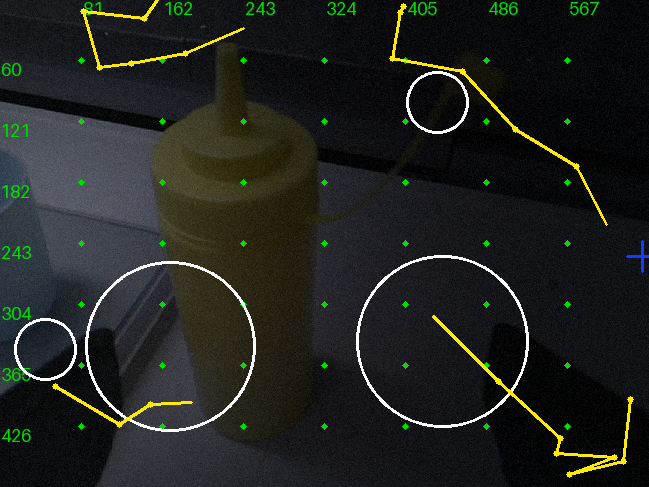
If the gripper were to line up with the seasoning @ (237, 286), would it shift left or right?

left

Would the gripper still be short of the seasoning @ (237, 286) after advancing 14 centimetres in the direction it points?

no

